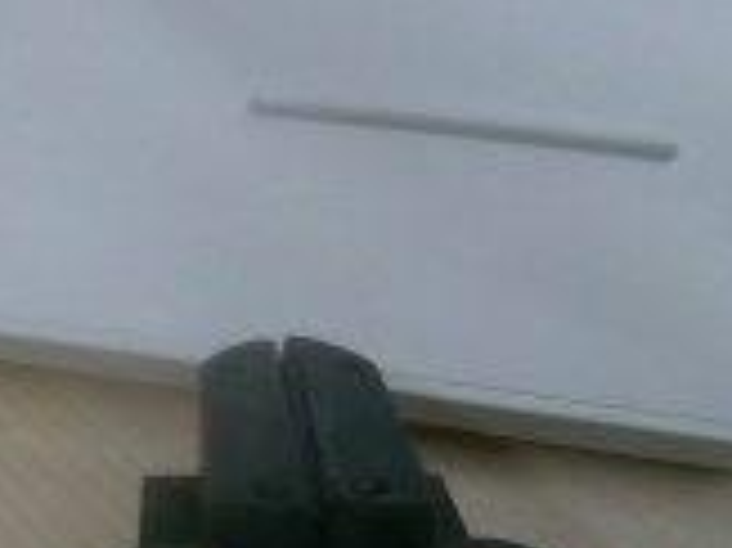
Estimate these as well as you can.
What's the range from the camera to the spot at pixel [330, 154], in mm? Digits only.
137

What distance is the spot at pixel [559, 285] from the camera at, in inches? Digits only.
5.4

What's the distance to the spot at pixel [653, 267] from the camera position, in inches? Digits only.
5.5

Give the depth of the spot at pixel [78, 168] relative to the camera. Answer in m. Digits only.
0.128

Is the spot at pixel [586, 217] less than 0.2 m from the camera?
yes

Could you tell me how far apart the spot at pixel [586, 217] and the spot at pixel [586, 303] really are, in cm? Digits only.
1.4

